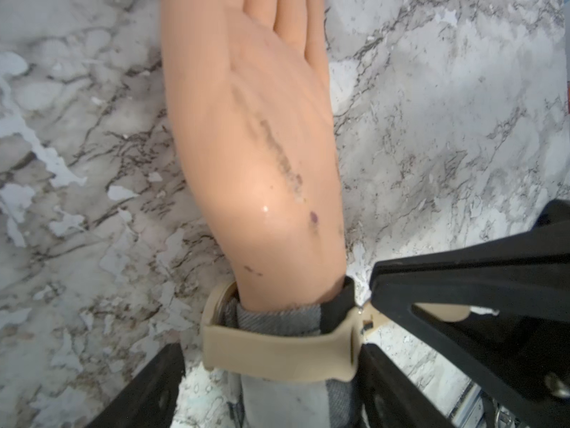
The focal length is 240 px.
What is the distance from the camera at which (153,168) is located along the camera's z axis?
9.6cm

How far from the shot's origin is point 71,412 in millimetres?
84

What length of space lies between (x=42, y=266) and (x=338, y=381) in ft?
0.36

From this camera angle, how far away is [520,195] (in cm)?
30.6

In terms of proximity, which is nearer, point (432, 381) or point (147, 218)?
point (147, 218)

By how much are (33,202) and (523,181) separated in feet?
1.43

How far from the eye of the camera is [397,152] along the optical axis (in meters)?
0.18

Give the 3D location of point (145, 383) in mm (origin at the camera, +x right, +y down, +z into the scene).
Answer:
(-42, 48, 69)

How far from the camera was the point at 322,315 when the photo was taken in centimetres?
8.3

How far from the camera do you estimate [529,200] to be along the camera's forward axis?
1.055ft

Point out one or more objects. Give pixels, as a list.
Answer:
- watch (276, 355)

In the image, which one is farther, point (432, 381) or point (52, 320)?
point (432, 381)

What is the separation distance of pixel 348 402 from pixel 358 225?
0.323 feet

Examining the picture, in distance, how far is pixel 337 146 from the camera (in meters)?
0.15

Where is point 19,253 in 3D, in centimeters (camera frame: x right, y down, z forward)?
(-9.1, 1.3, 7.5)

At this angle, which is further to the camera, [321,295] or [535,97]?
[535,97]

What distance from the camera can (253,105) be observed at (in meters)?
0.06

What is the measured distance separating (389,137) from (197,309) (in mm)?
160
